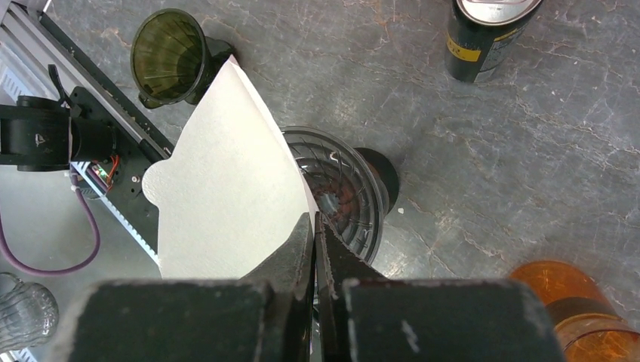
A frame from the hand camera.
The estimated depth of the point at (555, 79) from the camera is 12.7 inches.
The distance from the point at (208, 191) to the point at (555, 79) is 13.8 inches.
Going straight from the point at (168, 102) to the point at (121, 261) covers 11.5 inches.
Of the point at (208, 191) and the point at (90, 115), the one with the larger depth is the point at (90, 115).
